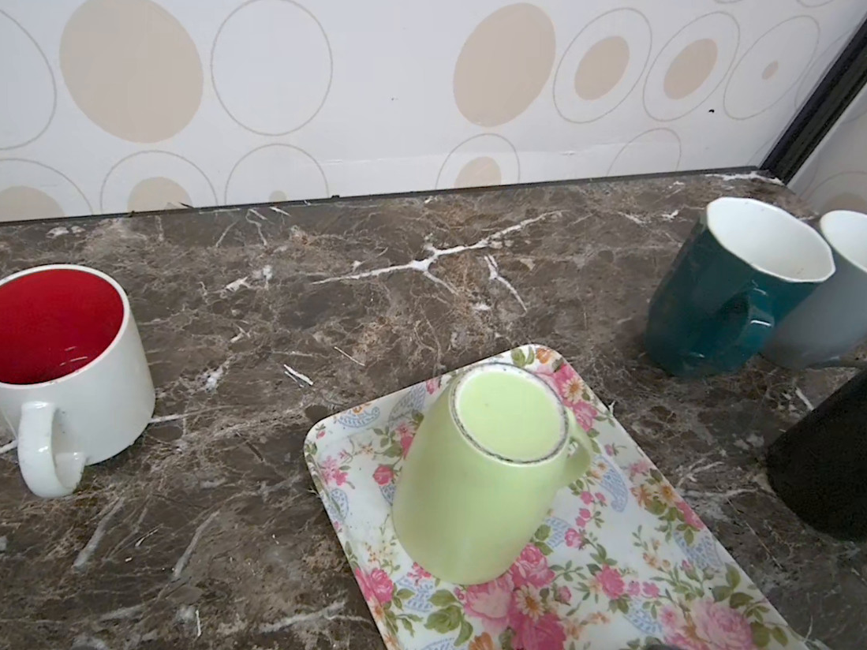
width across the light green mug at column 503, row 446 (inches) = 2.9
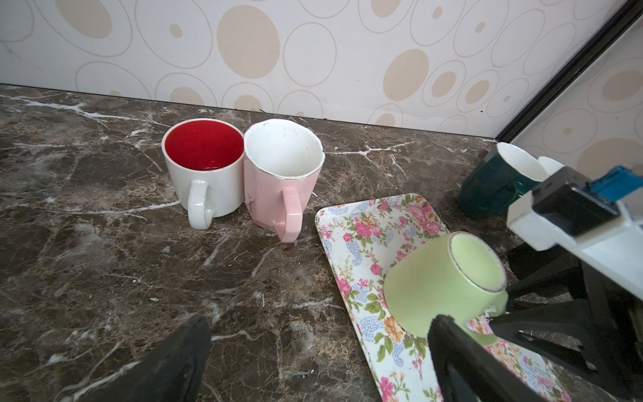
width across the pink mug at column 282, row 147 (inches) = 2.7
